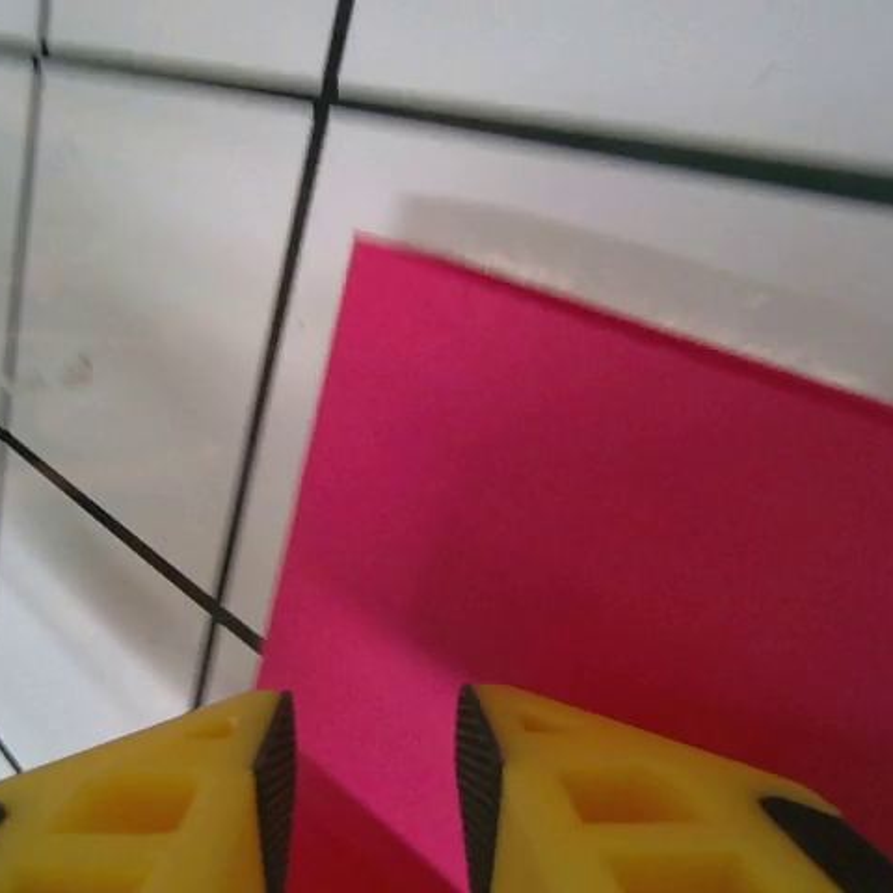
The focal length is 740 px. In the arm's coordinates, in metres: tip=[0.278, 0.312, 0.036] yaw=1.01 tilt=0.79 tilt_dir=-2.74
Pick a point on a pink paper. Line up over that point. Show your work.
Pink paper: at (581, 506)
Going straight down, the gripper lands at: (464, 680)
Offset right in the picture ≈ 0.019 m
Offset up in the picture ≈ 0.027 m
Picture right, in the arm's axes = (cos(yaw), sin(yaw)) = (cos(1.01), sin(1.01)) = (0.532, 0.847)
Picture up, in the arm's axes = (-sin(yaw), cos(yaw)) = (-0.847, 0.532)
Move = offset right × picture right + offset up × picture up = 0.019 × (0.532, 0.847) + 0.027 × (-0.847, 0.532) = (-0.013, 0.030) m
Goal = tip + move = (0.278, 0.312) + (-0.013, 0.030) = (0.265, 0.342) m
Length of the move = √((-0.013)² + 0.030²) = 0.033 m
Lined up already (within 0.02 m)? 0.033 ≥ 0.02, so no
